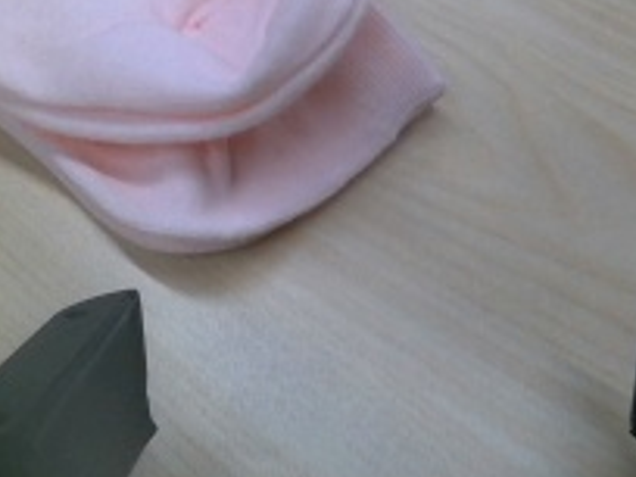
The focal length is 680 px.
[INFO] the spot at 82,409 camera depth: 7.2 cm
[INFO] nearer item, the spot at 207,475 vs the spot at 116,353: the spot at 116,353
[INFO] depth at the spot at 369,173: 14.1 cm
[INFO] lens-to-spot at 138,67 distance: 12.4 cm
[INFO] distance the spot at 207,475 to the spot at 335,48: 7.6 cm
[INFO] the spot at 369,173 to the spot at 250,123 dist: 3.2 cm
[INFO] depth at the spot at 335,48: 12.1 cm
